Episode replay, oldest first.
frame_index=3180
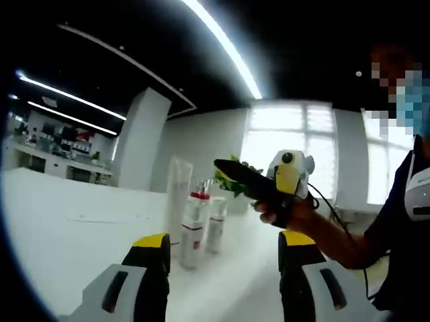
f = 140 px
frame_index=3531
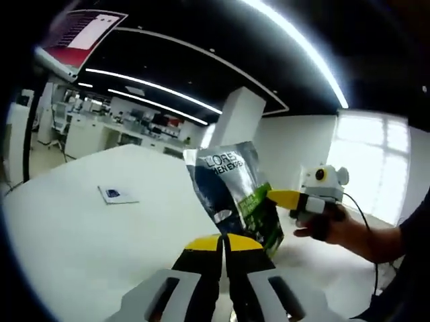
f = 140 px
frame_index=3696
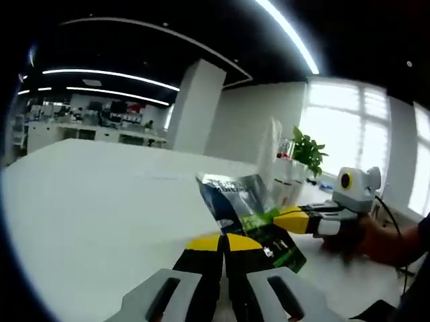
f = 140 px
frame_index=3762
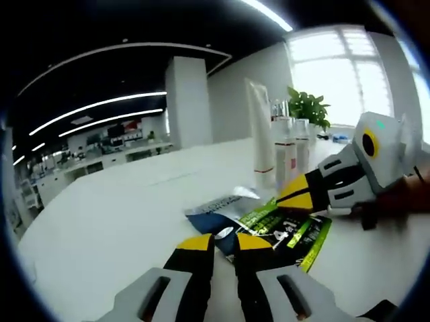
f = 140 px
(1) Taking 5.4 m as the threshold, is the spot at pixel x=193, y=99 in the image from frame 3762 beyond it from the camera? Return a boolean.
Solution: false
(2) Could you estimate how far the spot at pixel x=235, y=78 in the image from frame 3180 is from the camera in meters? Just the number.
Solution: 2.23
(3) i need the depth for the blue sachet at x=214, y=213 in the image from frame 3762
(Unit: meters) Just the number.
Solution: 0.18
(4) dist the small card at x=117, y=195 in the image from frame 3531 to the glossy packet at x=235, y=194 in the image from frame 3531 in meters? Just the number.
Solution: 0.19
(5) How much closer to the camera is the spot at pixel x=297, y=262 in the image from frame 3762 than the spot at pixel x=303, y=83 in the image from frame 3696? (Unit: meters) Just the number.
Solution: 2.02
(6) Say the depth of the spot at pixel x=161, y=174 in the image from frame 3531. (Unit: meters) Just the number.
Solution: 0.42
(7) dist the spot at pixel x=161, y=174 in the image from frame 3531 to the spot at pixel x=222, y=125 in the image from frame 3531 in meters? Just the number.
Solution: 2.84
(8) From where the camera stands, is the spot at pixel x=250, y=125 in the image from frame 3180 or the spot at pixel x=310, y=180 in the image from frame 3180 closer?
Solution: spot at pixel x=310, y=180 in the image from frame 3180
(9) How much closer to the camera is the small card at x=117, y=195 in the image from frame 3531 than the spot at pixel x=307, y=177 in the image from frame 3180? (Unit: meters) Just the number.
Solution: 0.04
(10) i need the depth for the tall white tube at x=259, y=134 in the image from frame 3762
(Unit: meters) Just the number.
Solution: 0.22
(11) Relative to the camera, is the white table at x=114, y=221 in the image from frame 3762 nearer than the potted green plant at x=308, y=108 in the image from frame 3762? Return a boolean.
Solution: true
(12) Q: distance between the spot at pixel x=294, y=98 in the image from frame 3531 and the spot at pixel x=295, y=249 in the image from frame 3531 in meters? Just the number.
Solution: 3.29
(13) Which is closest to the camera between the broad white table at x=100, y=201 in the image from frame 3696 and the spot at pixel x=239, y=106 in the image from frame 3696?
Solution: broad white table at x=100, y=201 in the image from frame 3696
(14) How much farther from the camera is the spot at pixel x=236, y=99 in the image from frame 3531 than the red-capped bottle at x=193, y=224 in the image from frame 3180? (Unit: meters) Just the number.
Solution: 2.66
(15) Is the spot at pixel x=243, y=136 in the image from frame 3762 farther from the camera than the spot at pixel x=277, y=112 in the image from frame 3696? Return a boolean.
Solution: true
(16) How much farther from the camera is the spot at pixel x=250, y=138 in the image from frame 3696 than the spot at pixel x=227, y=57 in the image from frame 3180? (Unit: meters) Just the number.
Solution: 1.28
